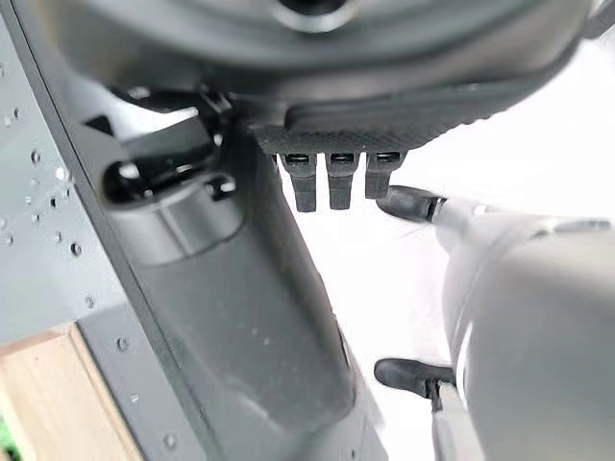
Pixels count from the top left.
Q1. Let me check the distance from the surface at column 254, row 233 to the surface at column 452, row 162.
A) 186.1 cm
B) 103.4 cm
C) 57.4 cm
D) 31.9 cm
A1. C)

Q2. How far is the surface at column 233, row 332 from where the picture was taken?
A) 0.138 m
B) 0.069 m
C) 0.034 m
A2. B)

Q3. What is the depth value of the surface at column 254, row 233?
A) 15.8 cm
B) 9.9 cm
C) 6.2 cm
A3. C)

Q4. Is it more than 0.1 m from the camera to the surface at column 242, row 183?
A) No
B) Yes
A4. A)

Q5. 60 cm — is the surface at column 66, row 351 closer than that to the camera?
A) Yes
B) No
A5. A)

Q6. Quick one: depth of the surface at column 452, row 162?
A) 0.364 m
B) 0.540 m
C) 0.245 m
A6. B)

